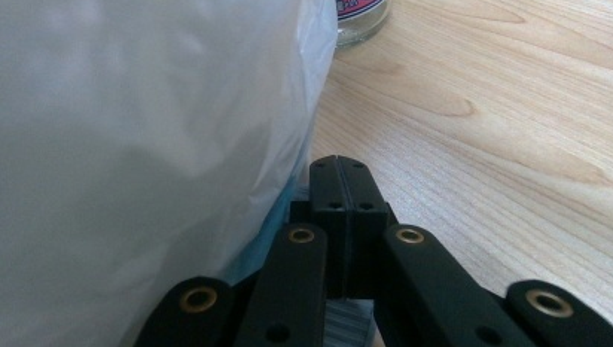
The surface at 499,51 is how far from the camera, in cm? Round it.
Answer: ~15 cm.
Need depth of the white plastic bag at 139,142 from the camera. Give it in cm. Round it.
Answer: ~8 cm.
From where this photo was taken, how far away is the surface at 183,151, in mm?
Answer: ~87 mm.
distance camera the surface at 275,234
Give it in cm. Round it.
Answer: ~7 cm.
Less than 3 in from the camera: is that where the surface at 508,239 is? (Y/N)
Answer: N.
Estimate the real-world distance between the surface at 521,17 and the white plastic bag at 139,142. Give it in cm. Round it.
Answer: ~19 cm.
